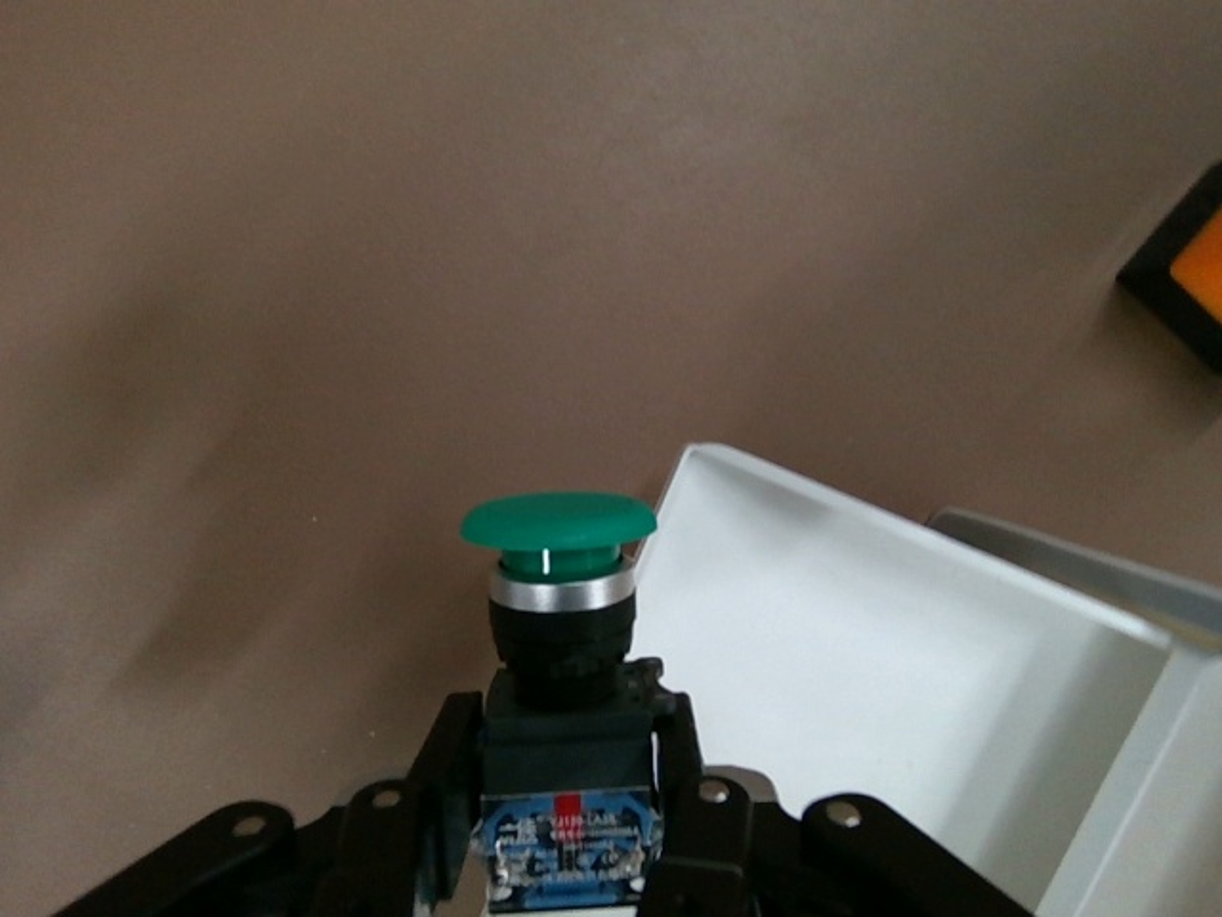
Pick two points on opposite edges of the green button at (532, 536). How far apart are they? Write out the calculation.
Actual size ≈ 3.5 cm
Edges: (463, 536), (646, 536)
Apparent size = 646 - 463 = 183 px
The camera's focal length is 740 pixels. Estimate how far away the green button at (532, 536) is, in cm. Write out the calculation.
Depth = focal length × actual size / apparent size = 740 × 3.5 / 183 = 14.2 cm
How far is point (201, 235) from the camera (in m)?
0.32
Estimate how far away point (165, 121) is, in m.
0.32
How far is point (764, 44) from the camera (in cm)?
32.6
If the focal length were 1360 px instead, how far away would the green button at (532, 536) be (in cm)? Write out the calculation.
Depth = focal length × actual size / apparent size = 1360 × 3.5 / 183 = 26.0 cm
